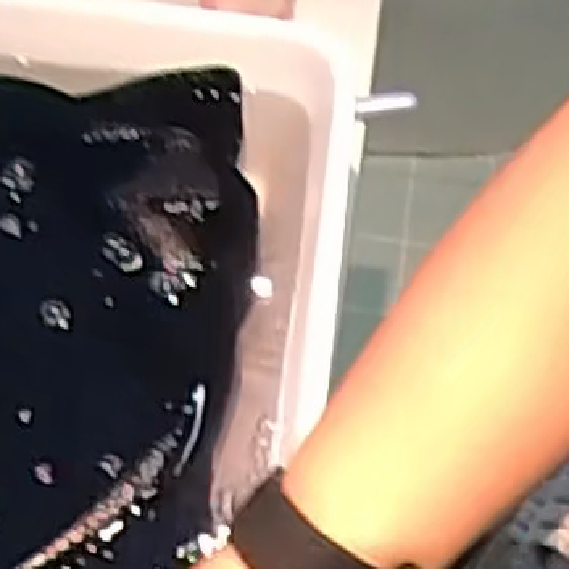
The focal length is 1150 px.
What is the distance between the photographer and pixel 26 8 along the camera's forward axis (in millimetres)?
554

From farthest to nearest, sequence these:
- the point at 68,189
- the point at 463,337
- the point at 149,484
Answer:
the point at 68,189
the point at 149,484
the point at 463,337

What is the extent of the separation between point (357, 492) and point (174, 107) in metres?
0.305

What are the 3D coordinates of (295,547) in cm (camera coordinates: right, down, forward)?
(0.3, 7.5, 32.8)

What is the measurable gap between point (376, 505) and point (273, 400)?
0.635 ft

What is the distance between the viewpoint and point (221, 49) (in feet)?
1.839

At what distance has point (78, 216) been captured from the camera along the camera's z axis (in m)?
0.543

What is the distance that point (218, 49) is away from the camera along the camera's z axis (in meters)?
0.561

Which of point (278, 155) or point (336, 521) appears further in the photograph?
point (278, 155)

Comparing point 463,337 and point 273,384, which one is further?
point 273,384

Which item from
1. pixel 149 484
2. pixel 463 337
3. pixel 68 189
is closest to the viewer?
pixel 463 337

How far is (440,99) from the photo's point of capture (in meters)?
1.421

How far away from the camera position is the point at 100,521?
18.94 inches

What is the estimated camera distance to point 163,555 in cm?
48.0

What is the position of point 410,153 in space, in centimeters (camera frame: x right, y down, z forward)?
(16.6, -17.2, 152.1)

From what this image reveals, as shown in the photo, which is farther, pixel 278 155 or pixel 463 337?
pixel 278 155

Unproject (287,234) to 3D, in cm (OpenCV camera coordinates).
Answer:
(0.2, -2.5, 58.8)

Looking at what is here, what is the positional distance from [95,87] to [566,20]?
31.60 inches

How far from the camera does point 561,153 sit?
31.4 centimetres

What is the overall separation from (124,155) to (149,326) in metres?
0.092

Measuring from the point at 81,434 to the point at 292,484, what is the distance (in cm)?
18.1

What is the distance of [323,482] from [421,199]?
128.3 cm

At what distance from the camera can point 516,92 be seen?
1.409m
